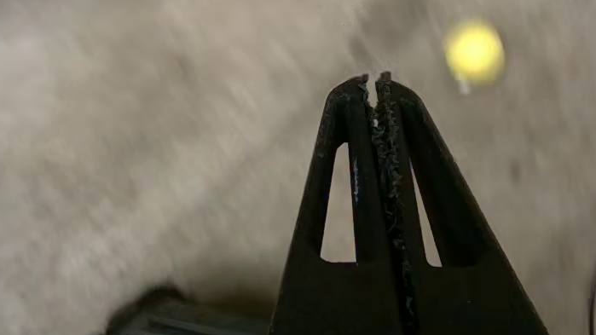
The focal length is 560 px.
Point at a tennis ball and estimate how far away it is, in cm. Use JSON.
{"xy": [474, 53], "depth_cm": 60.8}
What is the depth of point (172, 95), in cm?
73.5
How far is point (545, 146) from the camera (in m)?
0.656
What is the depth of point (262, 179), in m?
0.724
